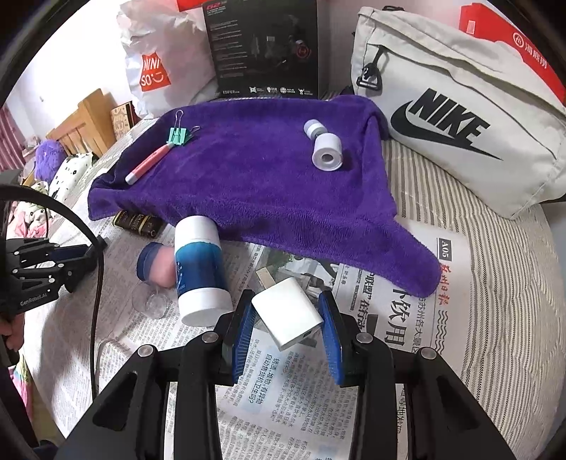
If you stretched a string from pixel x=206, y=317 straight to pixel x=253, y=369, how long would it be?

Approx. 5 cm.

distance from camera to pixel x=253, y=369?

Approx. 12 cm.

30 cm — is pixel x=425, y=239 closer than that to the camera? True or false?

True.

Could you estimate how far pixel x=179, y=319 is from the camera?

Approx. 14 cm.

